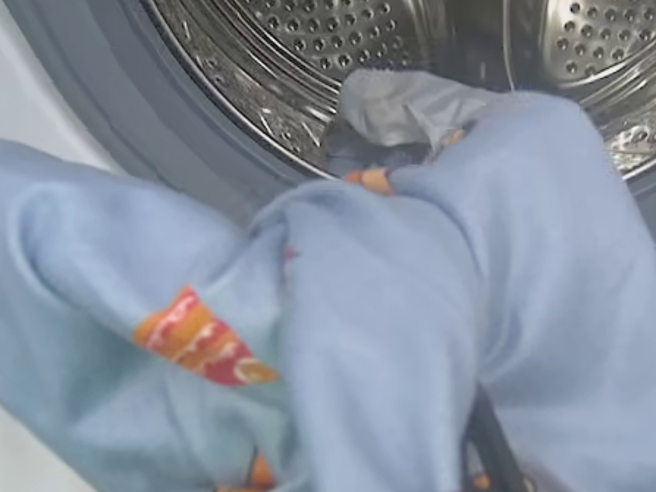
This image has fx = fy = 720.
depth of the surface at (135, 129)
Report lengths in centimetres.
27.3 cm
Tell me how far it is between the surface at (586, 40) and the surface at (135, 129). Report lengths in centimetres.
40.0 cm
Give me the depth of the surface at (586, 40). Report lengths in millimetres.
545 mm
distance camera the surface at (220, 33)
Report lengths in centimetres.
57.4 cm
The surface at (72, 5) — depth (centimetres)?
24.7 cm
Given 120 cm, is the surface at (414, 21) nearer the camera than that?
yes
